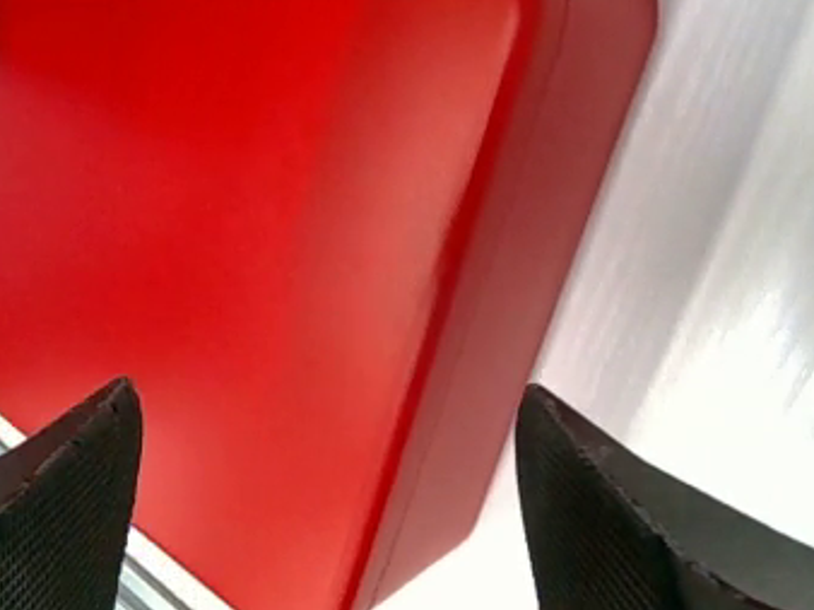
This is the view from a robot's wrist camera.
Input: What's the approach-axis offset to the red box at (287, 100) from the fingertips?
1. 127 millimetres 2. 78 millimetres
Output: 2
